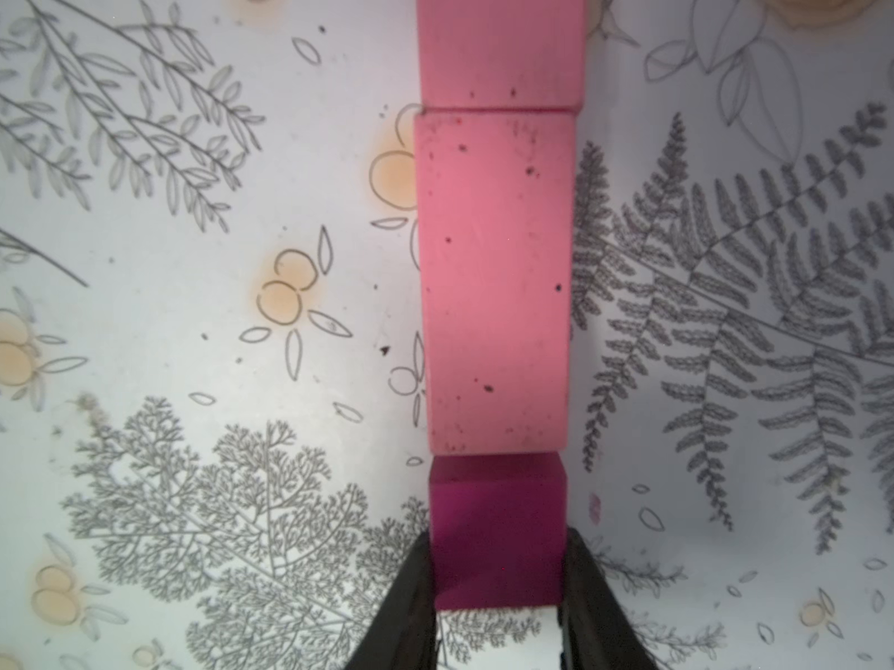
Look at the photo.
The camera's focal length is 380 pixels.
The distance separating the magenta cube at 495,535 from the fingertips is 1.9 cm.
